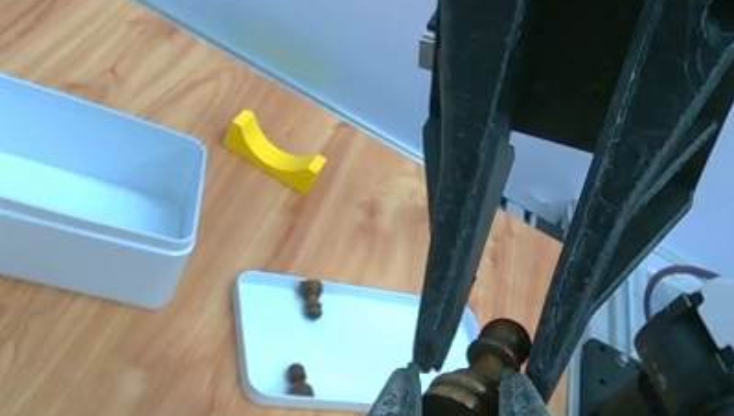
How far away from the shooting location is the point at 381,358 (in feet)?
1.856

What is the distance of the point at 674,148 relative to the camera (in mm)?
151

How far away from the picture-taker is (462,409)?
0.136 metres

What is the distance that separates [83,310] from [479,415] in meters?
0.402

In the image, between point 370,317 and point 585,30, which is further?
point 370,317

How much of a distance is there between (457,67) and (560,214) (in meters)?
0.721

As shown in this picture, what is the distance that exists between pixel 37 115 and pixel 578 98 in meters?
0.424

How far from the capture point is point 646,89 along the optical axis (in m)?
0.144

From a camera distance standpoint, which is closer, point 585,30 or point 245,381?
point 585,30

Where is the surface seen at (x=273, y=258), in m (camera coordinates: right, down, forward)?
(-0.066, 0.038, 0.588)

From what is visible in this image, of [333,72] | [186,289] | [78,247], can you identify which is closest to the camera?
[78,247]

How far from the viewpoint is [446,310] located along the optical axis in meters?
0.153

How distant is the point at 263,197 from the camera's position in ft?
2.070

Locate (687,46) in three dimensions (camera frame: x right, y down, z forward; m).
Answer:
(0.058, -0.029, 0.142)

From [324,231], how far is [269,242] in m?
0.053

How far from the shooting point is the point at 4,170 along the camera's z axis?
0.539 meters

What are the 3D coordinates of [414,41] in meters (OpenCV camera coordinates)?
(0.049, -0.160, 0.796)

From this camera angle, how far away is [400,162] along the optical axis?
74.7 centimetres

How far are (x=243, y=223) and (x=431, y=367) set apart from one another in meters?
0.457

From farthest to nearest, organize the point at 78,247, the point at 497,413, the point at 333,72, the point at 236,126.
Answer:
the point at 333,72 > the point at 236,126 > the point at 78,247 > the point at 497,413

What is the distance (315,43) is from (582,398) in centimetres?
43.4

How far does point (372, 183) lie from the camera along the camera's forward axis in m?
0.706

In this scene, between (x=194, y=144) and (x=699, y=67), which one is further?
(x=194, y=144)
